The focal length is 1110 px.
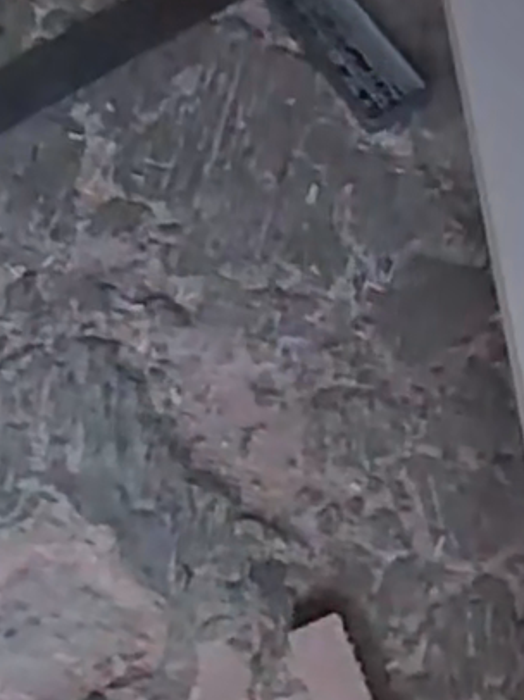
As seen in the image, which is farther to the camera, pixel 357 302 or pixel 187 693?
pixel 357 302

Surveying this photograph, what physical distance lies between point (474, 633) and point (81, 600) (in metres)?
0.182

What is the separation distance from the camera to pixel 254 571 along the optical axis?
1.706 ft

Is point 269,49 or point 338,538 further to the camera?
point 269,49

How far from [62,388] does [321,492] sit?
138mm

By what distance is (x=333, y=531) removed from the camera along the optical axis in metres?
0.526

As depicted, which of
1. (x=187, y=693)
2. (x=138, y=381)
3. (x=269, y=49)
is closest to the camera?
(x=187, y=693)

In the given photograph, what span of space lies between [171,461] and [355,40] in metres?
0.253

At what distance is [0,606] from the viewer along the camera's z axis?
535 mm

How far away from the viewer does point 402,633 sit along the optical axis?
0.505 meters

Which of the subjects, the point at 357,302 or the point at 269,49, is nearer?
the point at 357,302

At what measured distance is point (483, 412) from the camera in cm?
53.7

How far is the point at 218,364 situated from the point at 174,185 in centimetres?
10.4

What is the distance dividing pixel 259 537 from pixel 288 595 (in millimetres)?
30

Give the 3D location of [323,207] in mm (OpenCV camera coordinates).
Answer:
(33, -75, 584)

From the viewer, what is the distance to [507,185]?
0.465 m

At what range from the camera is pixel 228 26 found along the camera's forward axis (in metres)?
0.631

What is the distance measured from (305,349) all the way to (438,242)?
89mm

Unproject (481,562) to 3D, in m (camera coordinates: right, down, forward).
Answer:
(0.101, 0.097, 0.511)

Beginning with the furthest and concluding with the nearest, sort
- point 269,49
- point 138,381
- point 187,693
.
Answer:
point 269,49 > point 138,381 > point 187,693

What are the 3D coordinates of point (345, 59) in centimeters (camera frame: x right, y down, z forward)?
(4.6, -16.1, 60.6)

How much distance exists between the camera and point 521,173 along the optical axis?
462 mm

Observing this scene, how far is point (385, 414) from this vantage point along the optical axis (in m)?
0.541
